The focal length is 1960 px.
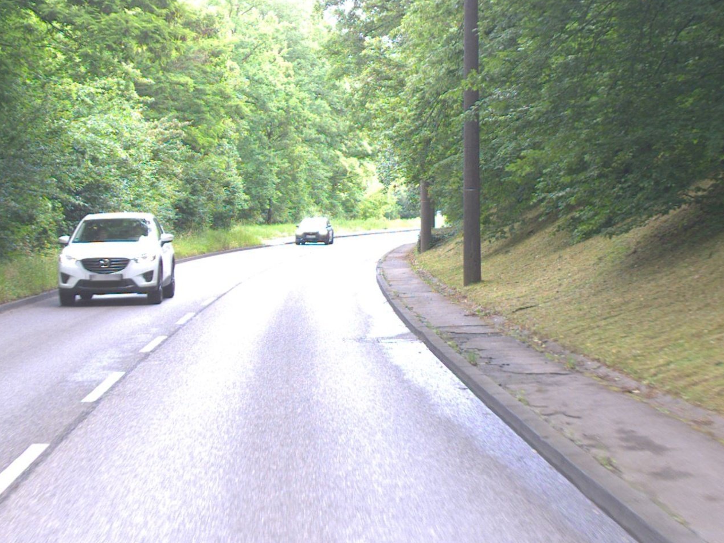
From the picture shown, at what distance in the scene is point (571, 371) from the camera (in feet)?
58.4

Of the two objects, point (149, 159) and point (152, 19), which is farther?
point (149, 159)

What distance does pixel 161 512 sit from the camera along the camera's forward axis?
10.4 metres

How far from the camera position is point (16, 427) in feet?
47.4

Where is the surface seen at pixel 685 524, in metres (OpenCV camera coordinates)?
(1.52, 1.18, 9.34)

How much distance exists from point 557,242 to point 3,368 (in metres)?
21.6

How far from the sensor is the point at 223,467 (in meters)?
12.2

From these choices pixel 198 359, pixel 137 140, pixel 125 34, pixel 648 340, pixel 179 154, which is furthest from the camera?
pixel 179 154

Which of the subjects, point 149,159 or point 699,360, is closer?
point 699,360

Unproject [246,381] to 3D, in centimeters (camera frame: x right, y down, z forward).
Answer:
(-109, 103, 1846)

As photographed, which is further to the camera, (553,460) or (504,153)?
(504,153)

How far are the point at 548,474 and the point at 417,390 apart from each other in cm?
577

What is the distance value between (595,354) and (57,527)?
1055 cm

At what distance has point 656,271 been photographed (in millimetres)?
26783

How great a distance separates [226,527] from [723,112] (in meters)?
17.1

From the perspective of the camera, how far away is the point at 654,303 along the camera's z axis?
2305 cm

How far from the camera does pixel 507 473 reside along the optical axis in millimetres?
11992

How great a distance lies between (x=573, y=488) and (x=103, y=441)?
148 inches

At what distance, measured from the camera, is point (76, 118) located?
162ft

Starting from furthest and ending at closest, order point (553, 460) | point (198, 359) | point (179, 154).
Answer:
point (179, 154)
point (198, 359)
point (553, 460)

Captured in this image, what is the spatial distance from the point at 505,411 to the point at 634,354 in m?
2.98

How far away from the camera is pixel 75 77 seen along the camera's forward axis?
52423 millimetres

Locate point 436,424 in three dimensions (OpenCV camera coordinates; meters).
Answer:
(0.56, 1.14, 14.80)
